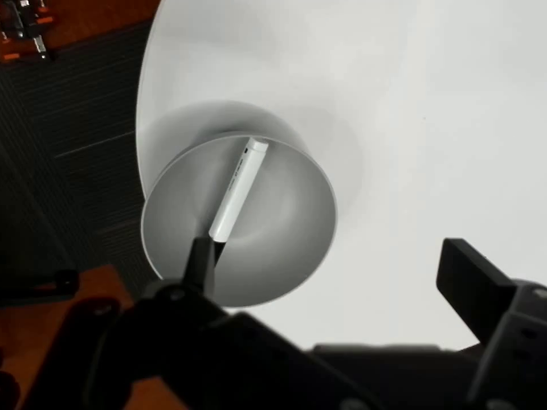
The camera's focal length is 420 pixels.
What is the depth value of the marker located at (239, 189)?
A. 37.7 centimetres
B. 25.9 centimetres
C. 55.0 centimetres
A
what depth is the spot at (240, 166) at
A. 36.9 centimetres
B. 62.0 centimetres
A
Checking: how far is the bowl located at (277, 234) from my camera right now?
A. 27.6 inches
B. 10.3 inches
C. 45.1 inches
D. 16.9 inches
D
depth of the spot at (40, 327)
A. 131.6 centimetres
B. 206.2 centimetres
A
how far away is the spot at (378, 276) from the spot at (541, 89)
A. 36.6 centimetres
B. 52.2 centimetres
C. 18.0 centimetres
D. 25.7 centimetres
D
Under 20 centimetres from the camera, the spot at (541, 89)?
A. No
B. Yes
A
